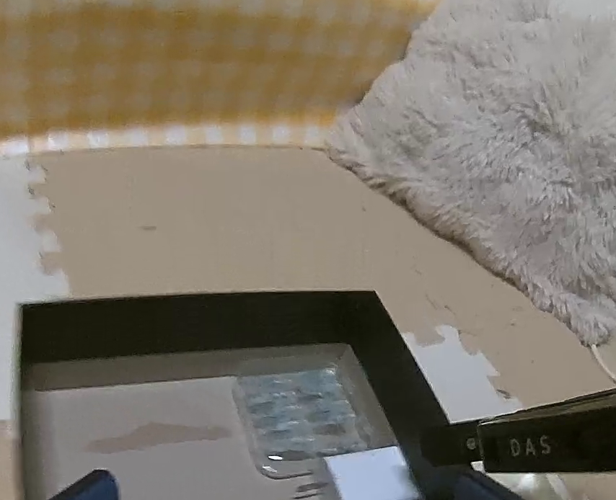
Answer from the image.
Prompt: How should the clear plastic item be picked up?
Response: Gently, by its edges

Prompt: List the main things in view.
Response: Black box, clear plastic item, foam mat, fluffy rug, yellow checked fabric

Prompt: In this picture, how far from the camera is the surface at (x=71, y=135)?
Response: 47.0cm

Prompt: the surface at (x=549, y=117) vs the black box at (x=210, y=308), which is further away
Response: The surface at (x=549, y=117)

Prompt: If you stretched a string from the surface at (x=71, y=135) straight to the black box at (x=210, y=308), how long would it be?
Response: 29.5cm

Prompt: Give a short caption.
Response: Open black box on a beige foam mat

